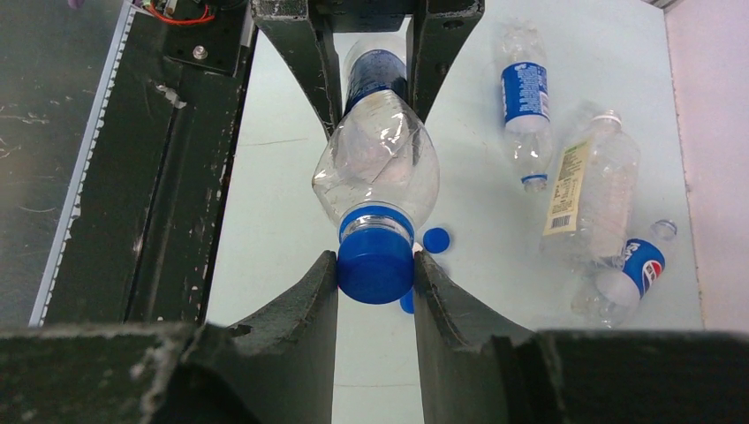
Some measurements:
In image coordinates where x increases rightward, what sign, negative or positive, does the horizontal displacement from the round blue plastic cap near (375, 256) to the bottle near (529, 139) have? positive
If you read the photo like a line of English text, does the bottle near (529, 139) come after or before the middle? after
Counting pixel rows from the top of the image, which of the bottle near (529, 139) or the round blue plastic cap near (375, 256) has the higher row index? the round blue plastic cap
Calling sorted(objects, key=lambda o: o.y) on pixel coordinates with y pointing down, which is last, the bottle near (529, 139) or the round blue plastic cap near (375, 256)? the round blue plastic cap
